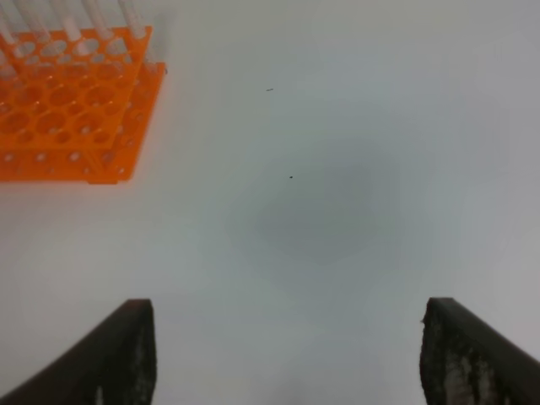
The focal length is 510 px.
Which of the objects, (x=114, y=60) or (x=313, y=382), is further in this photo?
(x=114, y=60)

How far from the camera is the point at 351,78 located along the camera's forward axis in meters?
0.530

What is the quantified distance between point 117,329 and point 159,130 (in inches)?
17.38

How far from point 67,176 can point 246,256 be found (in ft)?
0.636

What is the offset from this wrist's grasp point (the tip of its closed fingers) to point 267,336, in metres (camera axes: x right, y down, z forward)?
(-0.006, 0.067, 0.260)

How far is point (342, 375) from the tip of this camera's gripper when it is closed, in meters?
0.257

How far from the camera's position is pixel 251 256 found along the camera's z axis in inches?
16.61

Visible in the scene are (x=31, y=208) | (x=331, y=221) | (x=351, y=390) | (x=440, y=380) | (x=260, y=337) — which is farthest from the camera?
(x=31, y=208)

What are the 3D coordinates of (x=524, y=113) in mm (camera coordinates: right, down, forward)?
(236, -85, 474)

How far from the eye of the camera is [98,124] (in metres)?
0.457

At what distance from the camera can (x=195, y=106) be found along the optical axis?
0.536 meters

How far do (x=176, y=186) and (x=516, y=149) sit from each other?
30.6 cm

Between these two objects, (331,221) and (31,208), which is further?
(31,208)

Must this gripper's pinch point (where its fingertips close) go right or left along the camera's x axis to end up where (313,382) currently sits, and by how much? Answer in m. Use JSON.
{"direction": "right", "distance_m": 0.027}

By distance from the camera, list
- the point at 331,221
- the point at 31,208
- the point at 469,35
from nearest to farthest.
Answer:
the point at 331,221, the point at 31,208, the point at 469,35

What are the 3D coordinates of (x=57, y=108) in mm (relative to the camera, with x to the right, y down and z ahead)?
(-191, -88, 466)

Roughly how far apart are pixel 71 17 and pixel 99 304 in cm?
28.6

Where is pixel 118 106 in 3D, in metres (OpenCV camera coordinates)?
(-0.136, -0.090, 0.466)

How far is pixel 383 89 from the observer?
1.693ft

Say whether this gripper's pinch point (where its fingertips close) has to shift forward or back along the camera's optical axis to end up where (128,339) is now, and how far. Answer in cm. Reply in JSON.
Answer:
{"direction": "back", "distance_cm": 2.0}

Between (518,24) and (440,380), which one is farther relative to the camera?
(518,24)

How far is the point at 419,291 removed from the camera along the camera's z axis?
0.386 metres

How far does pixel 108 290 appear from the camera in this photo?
420 mm

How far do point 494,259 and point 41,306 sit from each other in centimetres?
36.2

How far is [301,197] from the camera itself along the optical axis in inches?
17.75

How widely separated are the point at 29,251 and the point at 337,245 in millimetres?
271

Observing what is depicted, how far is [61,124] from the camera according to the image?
462 mm
